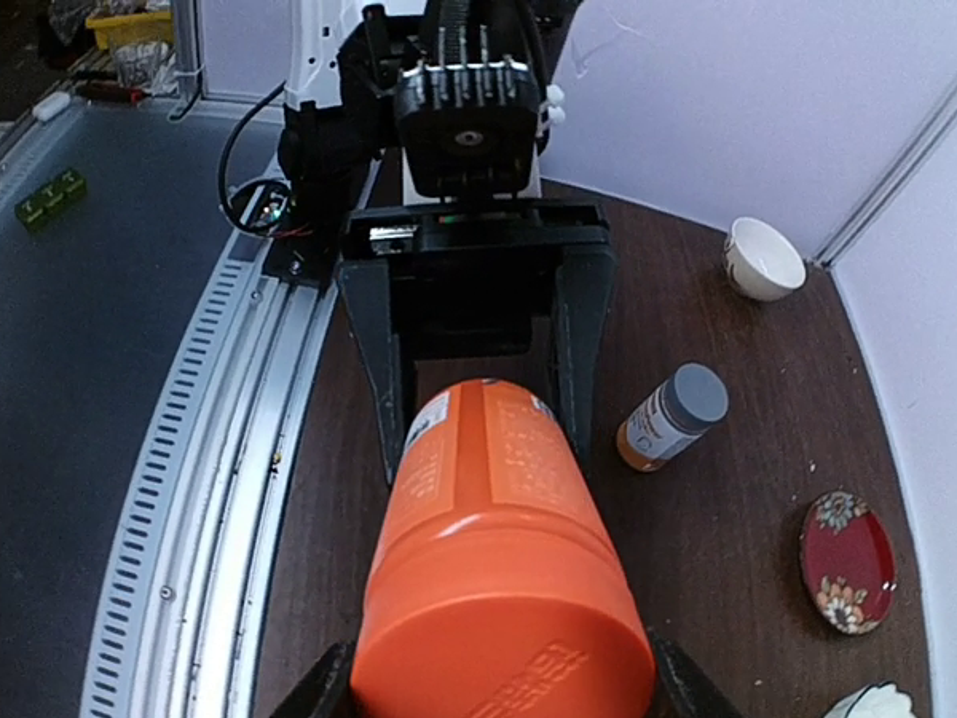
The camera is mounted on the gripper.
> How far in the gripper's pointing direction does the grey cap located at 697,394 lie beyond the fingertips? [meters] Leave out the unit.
0.294
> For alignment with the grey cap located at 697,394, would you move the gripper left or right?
right
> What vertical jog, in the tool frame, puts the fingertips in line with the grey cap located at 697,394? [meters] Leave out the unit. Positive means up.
-0.082
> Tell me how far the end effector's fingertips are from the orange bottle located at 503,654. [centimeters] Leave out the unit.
2.6
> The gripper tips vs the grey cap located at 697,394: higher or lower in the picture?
lower
